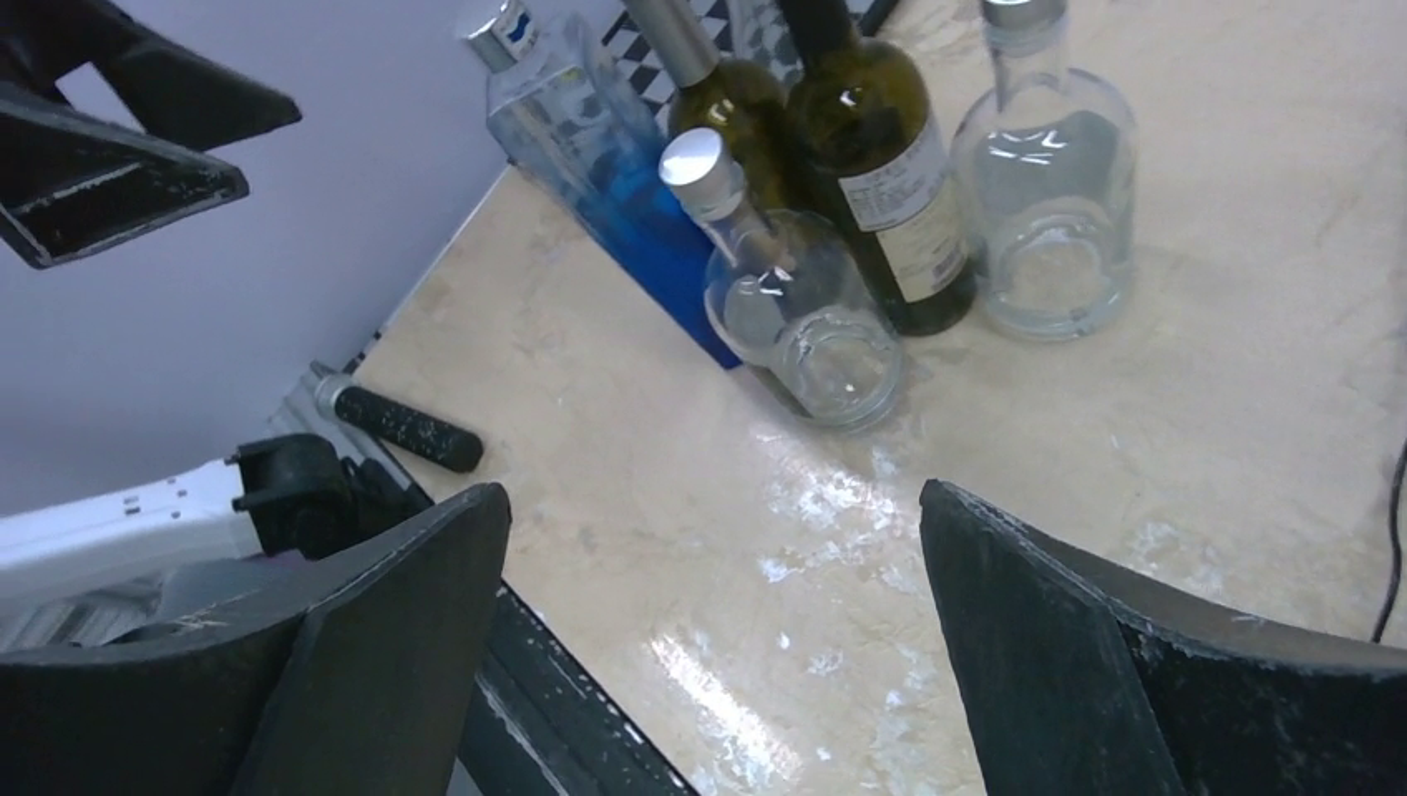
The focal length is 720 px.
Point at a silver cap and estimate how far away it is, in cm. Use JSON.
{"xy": [701, 173], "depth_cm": 31.9}
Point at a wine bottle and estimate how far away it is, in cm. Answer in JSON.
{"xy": [856, 103], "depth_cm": 34.2}
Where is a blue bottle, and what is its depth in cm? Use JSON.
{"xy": [573, 128], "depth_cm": 36.0}
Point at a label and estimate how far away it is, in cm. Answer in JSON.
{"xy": [901, 198], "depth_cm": 38.0}
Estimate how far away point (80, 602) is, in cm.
78.0
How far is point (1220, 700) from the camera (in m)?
0.060
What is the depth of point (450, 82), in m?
0.787
